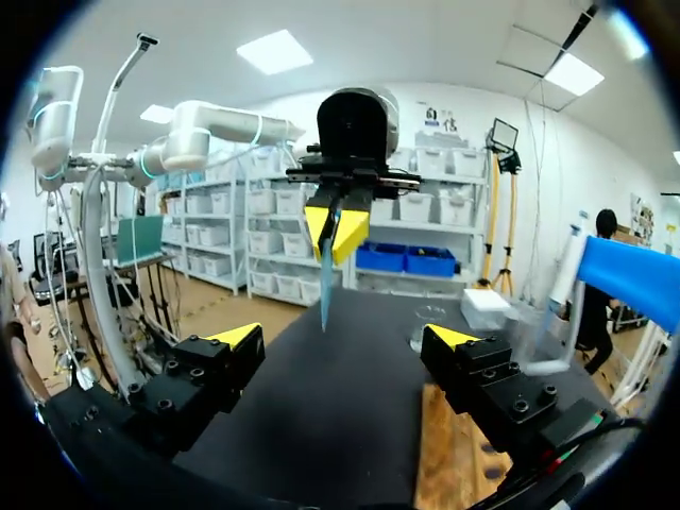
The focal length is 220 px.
(1) Are the camera and the point at 270,133 separated by more than 0.3 m?
[1] Yes
[2] No
Solution: 1
(2) Are the camera and the point at 384,86 separated by more than 3 m?
[1] Yes
[2] No
Solution: 2
(3) Are the camera and the point at 357,69 separated by more than 4 m?
[1] No
[2] Yes
Solution: 1
(4) Are the camera and the point at 165,265 separated by more than 6 m?
[1] Yes
[2] No
Solution: 2
(5) Are the camera and the point at 312,95 separated by more than 6 m?
[1] Yes
[2] No
Solution: 2
(6) Are the camera and the point at 311,257 separated by more than 1.1 m?
[1] Yes
[2] No
Solution: 1
(7) What is the depth value of the point at 167,206?
[1] 7.66 m
[2] 2.89 m
[3] 1.77 m
[4] 4.71 m
Solution: 2
